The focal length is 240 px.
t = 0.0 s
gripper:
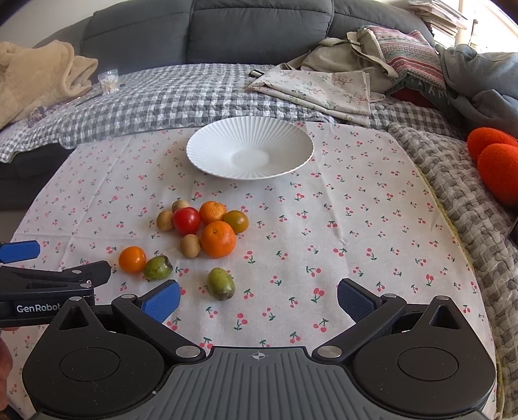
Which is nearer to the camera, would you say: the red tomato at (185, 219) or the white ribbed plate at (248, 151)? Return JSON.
{"result": "red tomato"}

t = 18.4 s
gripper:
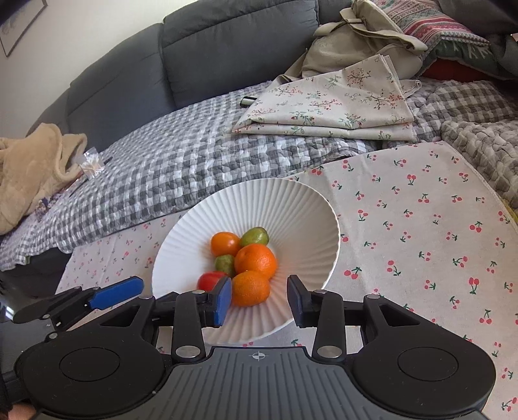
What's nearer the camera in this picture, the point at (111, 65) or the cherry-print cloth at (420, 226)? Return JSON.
{"result": "cherry-print cloth at (420, 226)"}

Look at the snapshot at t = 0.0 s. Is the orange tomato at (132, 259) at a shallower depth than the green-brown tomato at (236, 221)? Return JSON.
{"result": true}

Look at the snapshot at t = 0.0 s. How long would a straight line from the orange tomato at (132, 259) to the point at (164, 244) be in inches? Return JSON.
{"result_in": 2.0}

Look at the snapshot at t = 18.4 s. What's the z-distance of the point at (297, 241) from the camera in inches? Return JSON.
{"result_in": 10.1}

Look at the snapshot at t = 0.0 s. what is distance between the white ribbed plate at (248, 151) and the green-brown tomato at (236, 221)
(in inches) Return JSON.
{"result_in": 7.5}

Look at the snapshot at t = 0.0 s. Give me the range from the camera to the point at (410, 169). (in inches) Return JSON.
{"result_in": 15.5}

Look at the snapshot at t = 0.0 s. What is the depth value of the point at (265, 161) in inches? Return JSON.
{"result_in": 16.3}

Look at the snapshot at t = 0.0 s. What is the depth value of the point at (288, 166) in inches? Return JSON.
{"result_in": 14.7}

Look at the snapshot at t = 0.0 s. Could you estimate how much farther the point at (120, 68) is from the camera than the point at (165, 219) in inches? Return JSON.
{"result_in": 19.2}

